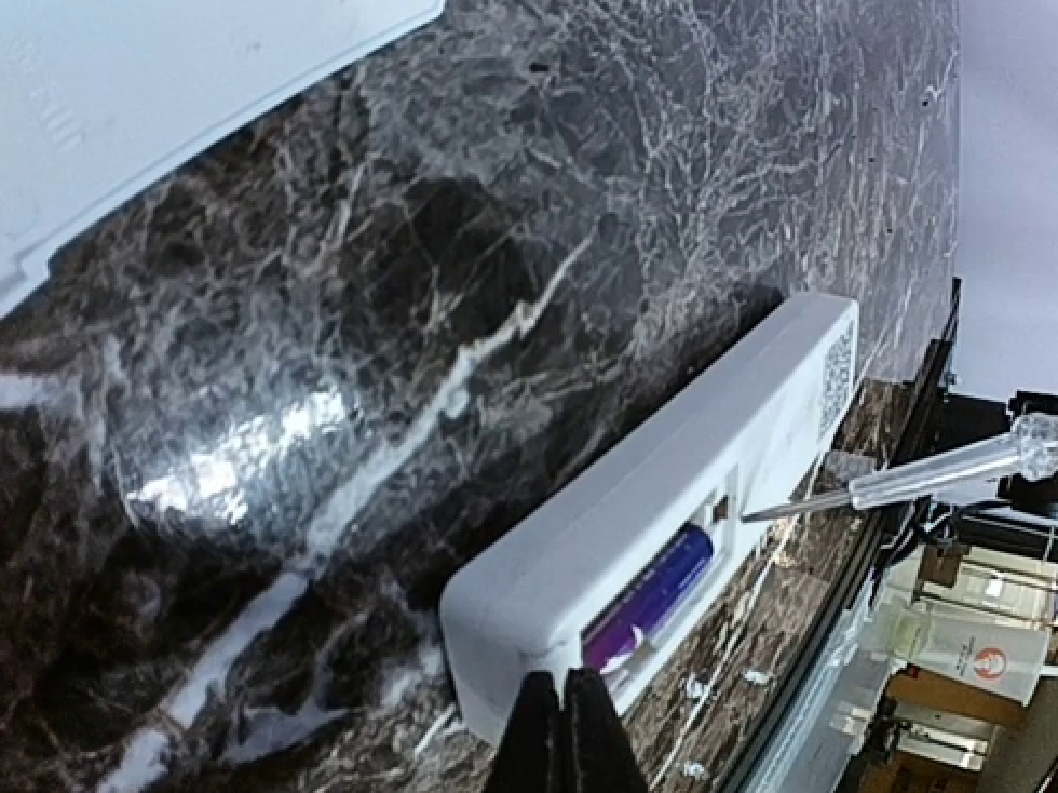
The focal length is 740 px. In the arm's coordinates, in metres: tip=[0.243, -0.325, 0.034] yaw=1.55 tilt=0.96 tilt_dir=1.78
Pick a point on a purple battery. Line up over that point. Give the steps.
Purple battery: at (648, 599)
Going straight down, the gripper lands at: (478, 658)
Error right in the picture ≈ 0.026 m
Error up in the picture ≈ 0.002 m
Picture right, in the arm's axes = (cos(yaw), sin(yaw)) = (cos(1.55), sin(1.55)) = (0.021, 1.000)
Picture up, in the arm's axes = (-sin(yaw), cos(yaw)) = (-1.000, 0.021)
Move = error right * picture right + error up * picture up = 0.026 * (0.021, 1.000) + 0.002 * (-1.000, 0.021) = (-0.001, 0.026) m
New position = tip + move = (0.243, -0.325) + (-0.001, 0.026) = (0.242, -0.299) m
Length of the move = sqrt((-0.001)^2 + 0.026^2) = 0.026 m
Lined up already (within 0.02 m)? 0.026 >= 0.02, so no
